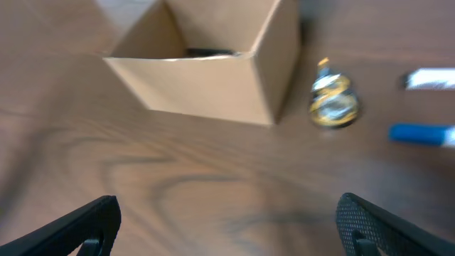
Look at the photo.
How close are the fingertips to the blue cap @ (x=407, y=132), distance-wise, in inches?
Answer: 7.3 inches.
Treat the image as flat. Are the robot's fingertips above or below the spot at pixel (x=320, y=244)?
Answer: Above.
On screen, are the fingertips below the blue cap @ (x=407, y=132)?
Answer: Yes.
